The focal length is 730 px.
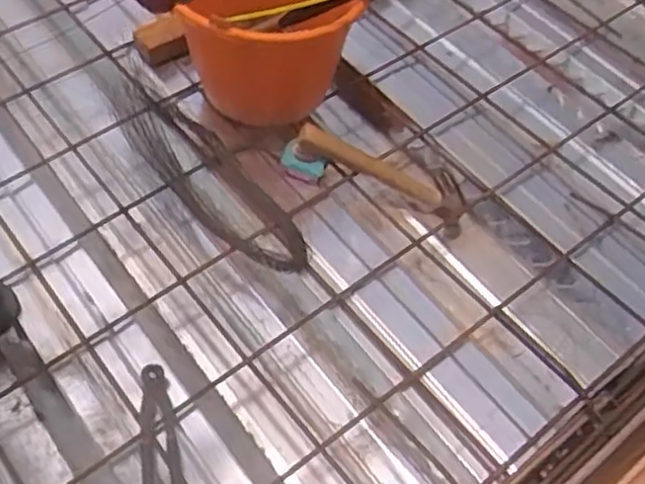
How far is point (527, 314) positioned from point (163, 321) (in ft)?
1.750

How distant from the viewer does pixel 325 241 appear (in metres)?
1.037

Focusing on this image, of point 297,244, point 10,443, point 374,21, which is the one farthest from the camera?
point 374,21

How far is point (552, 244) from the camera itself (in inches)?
42.59

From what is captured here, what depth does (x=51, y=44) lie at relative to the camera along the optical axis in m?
1.279

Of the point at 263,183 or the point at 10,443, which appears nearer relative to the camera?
the point at 10,443

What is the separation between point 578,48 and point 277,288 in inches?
27.59

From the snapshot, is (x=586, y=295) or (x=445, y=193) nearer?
(x=586, y=295)

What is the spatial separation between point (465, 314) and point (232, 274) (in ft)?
1.146

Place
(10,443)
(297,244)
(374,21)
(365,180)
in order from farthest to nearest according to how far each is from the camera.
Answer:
(374,21), (365,180), (297,244), (10,443)

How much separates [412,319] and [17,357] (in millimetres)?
537

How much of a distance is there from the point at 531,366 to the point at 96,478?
23.10 inches

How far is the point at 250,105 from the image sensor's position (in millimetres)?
1120

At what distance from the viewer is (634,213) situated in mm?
1108

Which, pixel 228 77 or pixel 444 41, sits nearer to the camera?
pixel 228 77

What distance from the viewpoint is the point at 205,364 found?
0.998 meters

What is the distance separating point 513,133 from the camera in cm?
119.4

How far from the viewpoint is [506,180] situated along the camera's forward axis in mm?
1137

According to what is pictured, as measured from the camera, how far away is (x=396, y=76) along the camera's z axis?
1246mm

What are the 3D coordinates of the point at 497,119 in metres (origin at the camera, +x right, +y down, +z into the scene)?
(0.290, -0.204, 1.215)

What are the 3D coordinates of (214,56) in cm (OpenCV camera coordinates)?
(-16.1, -27.6, 108.0)

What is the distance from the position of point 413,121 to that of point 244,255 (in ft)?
1.198

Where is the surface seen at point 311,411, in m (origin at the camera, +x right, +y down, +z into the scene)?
(-0.014, 0.224, 0.961)
